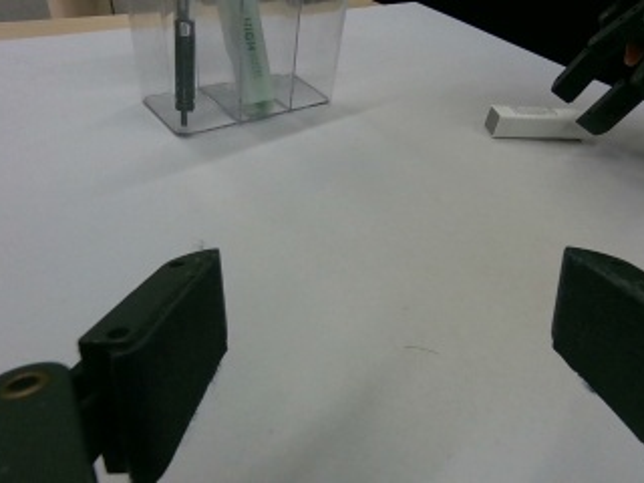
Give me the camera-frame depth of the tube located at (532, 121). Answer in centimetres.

~33.0 centimetres

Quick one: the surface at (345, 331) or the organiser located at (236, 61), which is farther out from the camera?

The organiser located at (236, 61)

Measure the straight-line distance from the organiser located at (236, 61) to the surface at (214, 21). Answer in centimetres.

~2.9 centimetres

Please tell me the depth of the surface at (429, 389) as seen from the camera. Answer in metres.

~0.170 metres

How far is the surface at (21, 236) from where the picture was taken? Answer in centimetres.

~20.3 centimetres

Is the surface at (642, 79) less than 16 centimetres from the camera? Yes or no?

No

